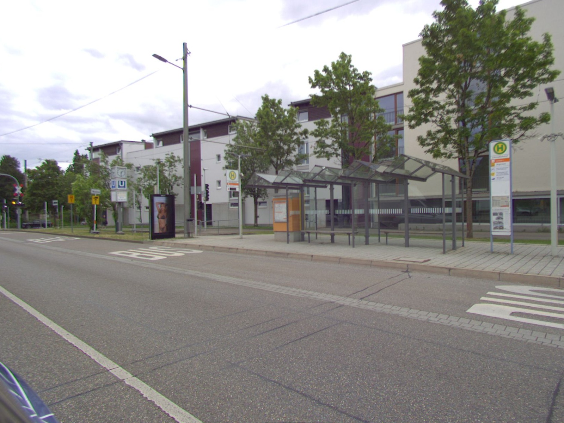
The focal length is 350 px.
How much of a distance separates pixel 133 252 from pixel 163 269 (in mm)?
5327

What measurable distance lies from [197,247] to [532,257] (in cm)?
1151

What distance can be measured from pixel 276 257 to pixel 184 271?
2.95 m

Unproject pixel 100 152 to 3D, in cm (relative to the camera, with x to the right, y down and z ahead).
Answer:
(-2552, -812, 5057)

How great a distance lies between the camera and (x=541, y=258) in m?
8.43

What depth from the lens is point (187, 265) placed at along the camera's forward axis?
10818mm

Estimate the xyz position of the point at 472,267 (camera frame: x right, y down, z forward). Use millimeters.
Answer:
(4284, 1210, 7714)

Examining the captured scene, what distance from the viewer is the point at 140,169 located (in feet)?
151

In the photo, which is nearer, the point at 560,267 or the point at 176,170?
the point at 560,267

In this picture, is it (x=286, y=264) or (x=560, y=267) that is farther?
(x=286, y=264)

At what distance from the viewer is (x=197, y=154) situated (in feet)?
130

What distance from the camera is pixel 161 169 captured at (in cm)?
3862

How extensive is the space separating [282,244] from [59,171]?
5503cm

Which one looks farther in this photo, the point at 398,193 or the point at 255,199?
the point at 255,199

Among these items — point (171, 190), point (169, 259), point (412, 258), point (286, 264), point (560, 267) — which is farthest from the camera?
point (171, 190)

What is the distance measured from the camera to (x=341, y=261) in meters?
9.74

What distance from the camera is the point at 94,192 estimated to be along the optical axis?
82.7ft

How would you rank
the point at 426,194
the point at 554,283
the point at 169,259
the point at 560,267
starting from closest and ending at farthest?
the point at 554,283, the point at 560,267, the point at 169,259, the point at 426,194

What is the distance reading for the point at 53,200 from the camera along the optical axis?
56779 mm

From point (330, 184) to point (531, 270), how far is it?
24.6ft

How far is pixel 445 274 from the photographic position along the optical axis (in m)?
7.78

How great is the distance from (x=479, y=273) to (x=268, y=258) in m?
6.20

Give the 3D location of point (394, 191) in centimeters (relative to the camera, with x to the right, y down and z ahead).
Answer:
(961, -166, 2953)
